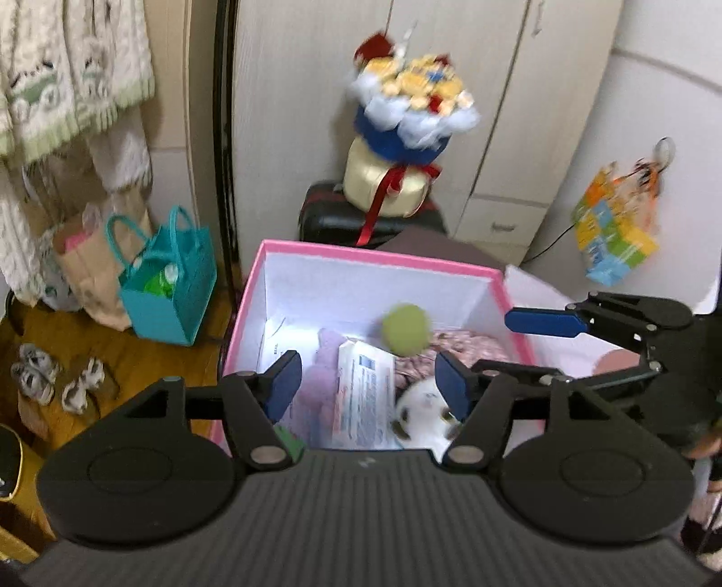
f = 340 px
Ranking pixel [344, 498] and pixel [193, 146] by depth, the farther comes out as pixel [193, 146].
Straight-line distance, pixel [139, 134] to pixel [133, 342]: 68 centimetres.
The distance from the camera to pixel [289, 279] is 28 centimetres.
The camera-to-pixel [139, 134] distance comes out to 76 centimetres.
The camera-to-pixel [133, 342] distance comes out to 95 centimetres.
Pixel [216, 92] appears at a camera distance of 50 centimetres.
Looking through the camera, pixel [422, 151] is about 61 centimetres away.
